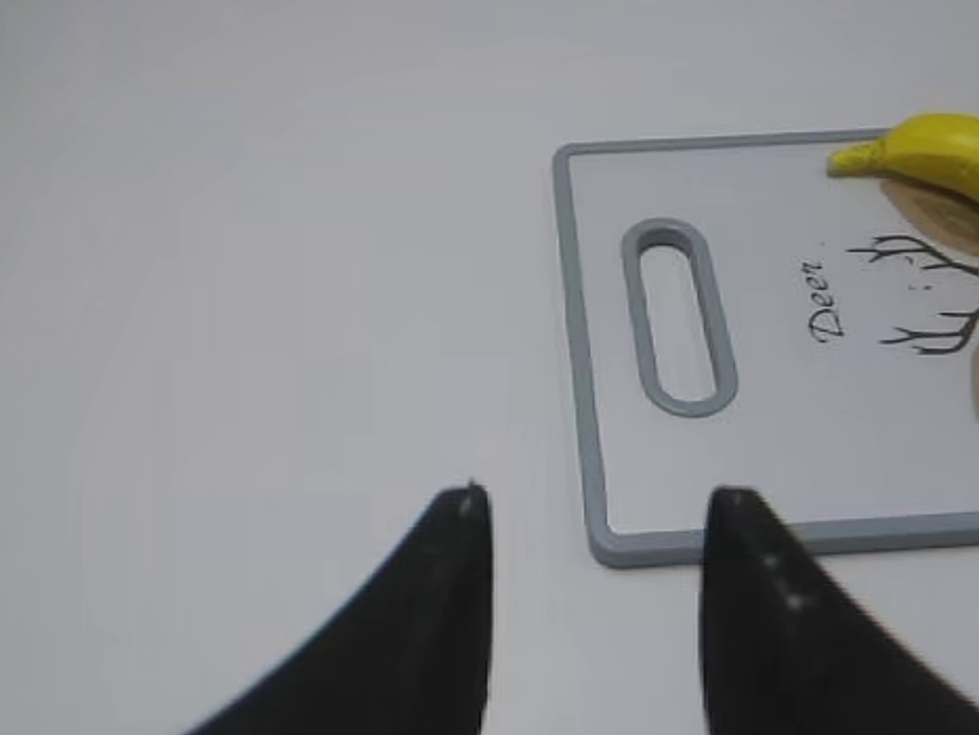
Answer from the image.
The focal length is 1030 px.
Would a 51 cm advance of the TCP along its approach vector fall short of the board at pixel (595, 515)?
=> no
